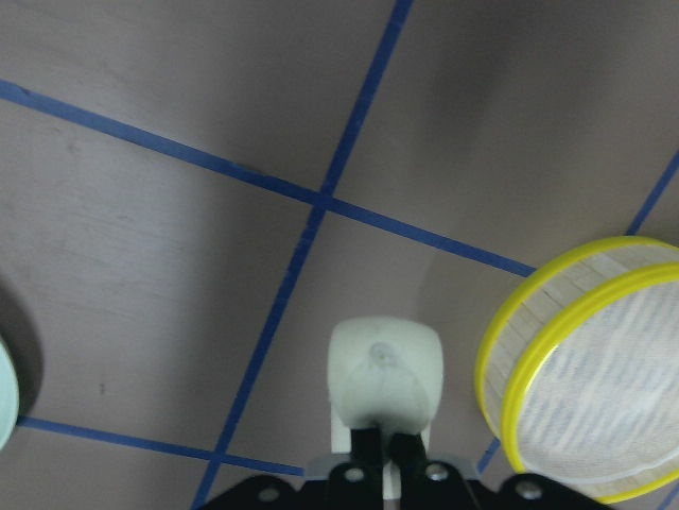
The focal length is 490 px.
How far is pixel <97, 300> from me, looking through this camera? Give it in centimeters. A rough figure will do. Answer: 34 cm
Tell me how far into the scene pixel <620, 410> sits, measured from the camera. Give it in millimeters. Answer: 343 mm
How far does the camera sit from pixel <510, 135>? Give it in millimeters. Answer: 343 mm
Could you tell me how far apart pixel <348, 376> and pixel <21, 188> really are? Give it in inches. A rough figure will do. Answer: 10 in
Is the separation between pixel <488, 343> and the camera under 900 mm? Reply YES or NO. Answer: YES
